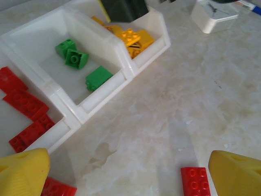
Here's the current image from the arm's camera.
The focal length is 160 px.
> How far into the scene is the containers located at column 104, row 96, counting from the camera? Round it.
About 26 centimetres
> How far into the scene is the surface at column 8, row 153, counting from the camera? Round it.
About 24 centimetres
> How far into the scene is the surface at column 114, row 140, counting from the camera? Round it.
About 26 centimetres
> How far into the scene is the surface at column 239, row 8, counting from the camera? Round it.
About 47 centimetres
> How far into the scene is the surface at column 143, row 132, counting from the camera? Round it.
About 27 centimetres
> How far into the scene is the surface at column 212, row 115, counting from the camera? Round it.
About 30 centimetres
